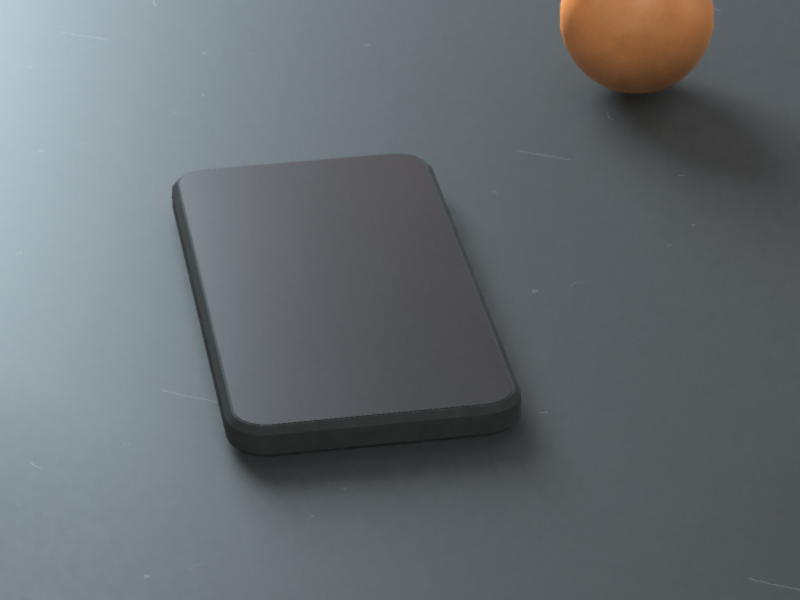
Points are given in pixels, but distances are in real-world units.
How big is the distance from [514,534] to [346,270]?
120 millimetres

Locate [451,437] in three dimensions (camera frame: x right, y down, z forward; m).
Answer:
(0.012, 0.032, 0.793)

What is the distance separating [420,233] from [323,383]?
8.1 cm

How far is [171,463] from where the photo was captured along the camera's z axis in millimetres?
788

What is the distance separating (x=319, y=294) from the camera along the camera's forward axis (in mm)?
843

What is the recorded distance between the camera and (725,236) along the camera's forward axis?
88.5cm

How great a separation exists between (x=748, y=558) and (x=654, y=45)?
0.760 ft

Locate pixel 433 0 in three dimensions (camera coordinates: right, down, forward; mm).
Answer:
(10, -89, 1030)

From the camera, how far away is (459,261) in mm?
857

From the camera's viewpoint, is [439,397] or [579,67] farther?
[579,67]

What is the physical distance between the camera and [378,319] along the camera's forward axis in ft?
2.73

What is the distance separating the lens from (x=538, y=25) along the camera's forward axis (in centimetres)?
101.1

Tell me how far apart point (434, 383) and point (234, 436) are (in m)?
0.05

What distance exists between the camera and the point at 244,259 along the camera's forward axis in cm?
86.1

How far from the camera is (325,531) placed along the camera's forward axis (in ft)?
2.49

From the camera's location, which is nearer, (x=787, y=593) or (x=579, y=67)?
(x=787, y=593)

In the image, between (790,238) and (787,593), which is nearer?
(787,593)
